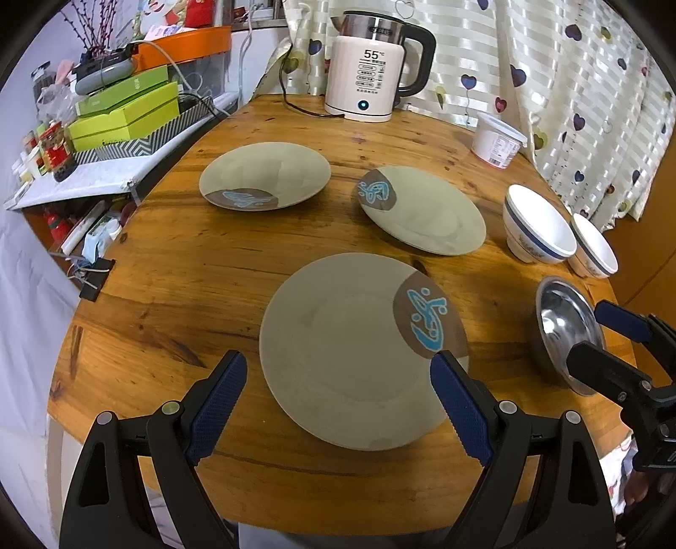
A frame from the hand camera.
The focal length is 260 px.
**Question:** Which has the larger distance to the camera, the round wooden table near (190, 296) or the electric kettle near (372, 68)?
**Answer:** electric kettle

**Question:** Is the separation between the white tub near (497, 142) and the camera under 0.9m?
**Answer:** Yes.

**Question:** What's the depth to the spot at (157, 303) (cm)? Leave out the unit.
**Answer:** 18.1

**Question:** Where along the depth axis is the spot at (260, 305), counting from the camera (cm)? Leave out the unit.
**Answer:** 19.3

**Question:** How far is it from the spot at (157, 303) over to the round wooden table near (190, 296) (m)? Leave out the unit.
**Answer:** 0.033

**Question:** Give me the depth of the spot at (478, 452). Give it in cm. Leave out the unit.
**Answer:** 6.0

